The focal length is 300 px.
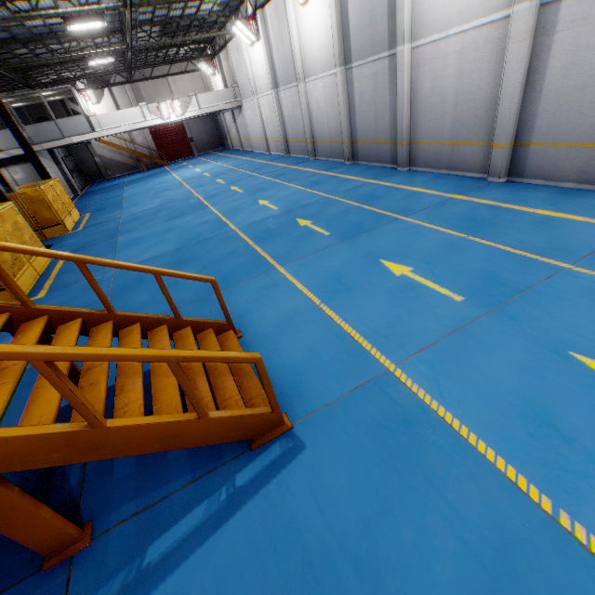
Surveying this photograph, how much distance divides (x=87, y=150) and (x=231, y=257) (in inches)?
1378

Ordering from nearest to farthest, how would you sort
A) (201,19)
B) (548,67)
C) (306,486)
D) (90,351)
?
(90,351) < (306,486) < (548,67) < (201,19)

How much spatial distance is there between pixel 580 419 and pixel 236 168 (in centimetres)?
2270

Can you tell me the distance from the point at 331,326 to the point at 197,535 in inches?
128

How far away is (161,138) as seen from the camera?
34.7 m

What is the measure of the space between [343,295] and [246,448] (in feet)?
10.7

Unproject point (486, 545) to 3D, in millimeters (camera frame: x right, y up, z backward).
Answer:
(1551, -2032, -2439)

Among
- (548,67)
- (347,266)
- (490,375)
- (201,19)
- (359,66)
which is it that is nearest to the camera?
(490,375)

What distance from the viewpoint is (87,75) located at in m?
24.4

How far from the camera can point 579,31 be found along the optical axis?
6.63m

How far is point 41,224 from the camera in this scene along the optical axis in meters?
14.4

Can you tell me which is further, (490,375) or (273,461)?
(490,375)

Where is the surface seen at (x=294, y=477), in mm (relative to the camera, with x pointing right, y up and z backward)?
(-35, -1916, -3168)

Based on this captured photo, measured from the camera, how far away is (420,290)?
5.45m

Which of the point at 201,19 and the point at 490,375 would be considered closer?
the point at 490,375

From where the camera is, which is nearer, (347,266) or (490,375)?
(490,375)

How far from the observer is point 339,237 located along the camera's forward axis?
8.09 m

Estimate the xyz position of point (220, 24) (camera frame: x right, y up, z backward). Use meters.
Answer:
(-5.96, 21.21, -23.12)

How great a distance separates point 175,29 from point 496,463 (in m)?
27.9

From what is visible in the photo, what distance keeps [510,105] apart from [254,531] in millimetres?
11109

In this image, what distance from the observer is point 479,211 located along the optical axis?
7766 millimetres

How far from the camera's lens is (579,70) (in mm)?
6875

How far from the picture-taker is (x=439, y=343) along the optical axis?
4316 mm
